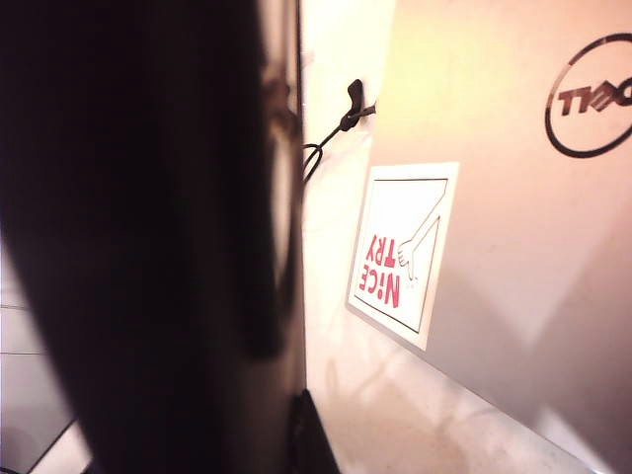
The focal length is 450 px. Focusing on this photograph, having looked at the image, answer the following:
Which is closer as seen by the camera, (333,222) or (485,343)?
(485,343)

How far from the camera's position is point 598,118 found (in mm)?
146

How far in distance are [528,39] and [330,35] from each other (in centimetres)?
32.7

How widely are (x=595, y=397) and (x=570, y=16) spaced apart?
5.13 inches

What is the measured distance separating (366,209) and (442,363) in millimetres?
119

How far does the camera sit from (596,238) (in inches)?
5.54

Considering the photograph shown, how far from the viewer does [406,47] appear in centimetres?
27.2

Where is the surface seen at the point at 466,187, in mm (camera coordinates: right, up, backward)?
(65, 22, -202)

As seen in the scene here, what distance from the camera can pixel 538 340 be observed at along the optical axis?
0.510ft

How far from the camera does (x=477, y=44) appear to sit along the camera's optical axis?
0.685 feet

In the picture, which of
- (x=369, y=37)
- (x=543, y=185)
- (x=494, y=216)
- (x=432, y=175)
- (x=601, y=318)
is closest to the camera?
(x=601, y=318)

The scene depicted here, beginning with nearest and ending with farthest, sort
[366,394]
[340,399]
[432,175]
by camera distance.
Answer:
[432,175], [366,394], [340,399]

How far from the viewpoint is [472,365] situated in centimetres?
18.3

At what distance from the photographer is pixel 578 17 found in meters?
0.16

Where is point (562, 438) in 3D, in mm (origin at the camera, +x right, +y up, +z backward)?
(76, -64, -142)

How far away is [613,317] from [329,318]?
0.26 metres

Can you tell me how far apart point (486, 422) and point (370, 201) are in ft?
0.46

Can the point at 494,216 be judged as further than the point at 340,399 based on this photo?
No

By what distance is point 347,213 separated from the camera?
0.37 meters

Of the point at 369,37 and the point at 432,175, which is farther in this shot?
the point at 369,37

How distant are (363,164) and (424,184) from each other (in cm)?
12.4

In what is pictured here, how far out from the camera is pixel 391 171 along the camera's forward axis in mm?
267

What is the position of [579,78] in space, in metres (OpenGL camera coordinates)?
(0.088, 0.054, -0.155)
